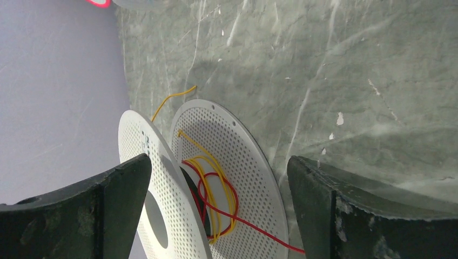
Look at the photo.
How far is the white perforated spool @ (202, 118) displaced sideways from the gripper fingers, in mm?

20 mm to the left

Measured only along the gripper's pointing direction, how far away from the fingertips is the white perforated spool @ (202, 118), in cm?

~7.3 cm

